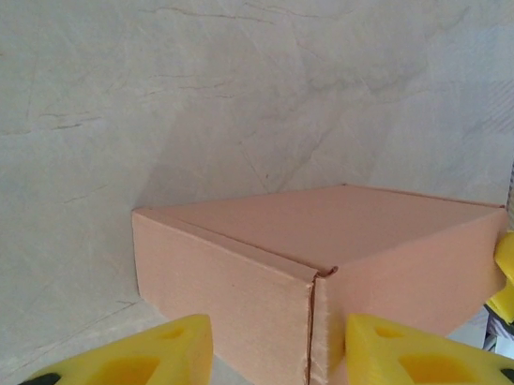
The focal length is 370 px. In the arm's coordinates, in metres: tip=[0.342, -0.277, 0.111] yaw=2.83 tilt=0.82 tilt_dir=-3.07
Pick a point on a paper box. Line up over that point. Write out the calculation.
Paper box: pixel (278, 267)
Spot straight below the gripper: (268, 328)
Gap right in the picture ≈ 0.004 m
Gap up in the picture ≈ 0.015 m
Picture right, in the arm's axes = (cos(yaw), sin(yaw)) = (cos(2.83), sin(2.83)) = (-0.952, 0.307)
Picture up, in the arm's axes = (-sin(yaw), cos(yaw)) = (-0.307, -0.952)
Move = gap right × picture right + gap up × picture up = 0.004 × (-0.952, 0.307) + 0.015 × (-0.307, -0.952) = (-0.008, -0.013) m
Target = tip + move = (0.342, -0.277) + (-0.008, -0.013) = (0.334, -0.290) m
Distance to move = √((-0.008)² + (-0.013)²) = 0.015 m
Already lined up (within 0.02 m)? 0.015 < 0.02, so yes
